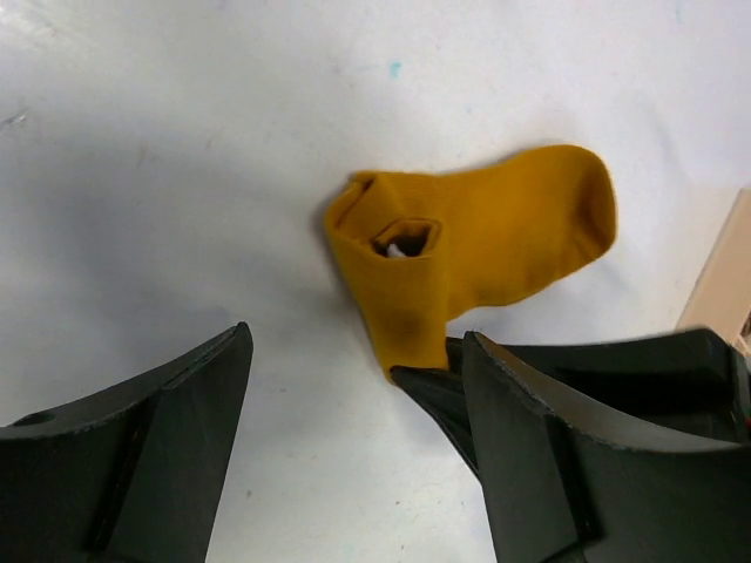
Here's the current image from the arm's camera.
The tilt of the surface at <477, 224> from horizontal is 4 degrees.
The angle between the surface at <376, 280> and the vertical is 28 degrees.
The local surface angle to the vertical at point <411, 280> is 56 degrees.
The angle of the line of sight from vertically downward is 43 degrees.
